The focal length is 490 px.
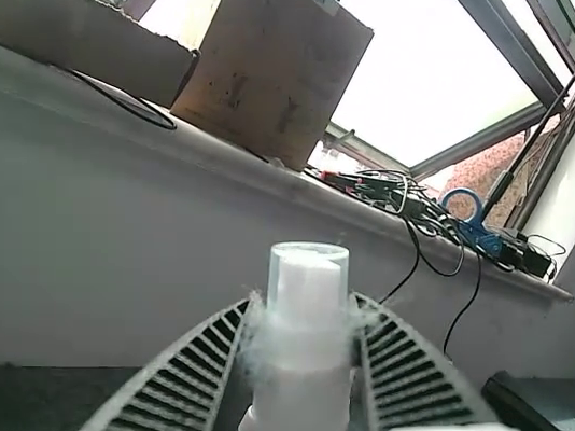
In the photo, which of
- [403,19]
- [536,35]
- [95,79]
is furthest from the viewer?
[536,35]

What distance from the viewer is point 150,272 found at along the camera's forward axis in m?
0.508

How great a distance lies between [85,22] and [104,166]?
12.4cm

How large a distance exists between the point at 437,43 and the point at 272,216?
0.764m

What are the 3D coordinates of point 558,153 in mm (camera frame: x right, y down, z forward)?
(722, -165, 1291)

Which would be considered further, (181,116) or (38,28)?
(181,116)

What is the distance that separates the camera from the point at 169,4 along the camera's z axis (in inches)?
33.30

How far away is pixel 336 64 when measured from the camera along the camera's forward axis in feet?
1.912

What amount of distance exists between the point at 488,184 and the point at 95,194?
119.2 centimetres

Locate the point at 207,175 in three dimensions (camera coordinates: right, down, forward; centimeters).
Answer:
(-8.3, -4.2, 50.7)

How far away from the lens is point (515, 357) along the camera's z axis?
1143 millimetres

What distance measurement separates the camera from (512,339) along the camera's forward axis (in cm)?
110.0

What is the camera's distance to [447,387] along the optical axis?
0.298 ft

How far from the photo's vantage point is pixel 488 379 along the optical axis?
110.3 cm

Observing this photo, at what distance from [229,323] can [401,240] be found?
25.04 inches

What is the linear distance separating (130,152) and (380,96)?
85.4 cm

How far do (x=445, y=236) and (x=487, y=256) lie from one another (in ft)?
0.467

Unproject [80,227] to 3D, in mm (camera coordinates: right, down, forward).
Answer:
(-189, 11, 448)

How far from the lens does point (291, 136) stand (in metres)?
0.581

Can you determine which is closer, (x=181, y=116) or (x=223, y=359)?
(x=223, y=359)

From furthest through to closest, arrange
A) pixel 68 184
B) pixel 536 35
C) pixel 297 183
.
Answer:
pixel 536 35 → pixel 297 183 → pixel 68 184

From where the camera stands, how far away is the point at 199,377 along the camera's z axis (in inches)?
3.94

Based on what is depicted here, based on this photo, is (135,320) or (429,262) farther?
(429,262)
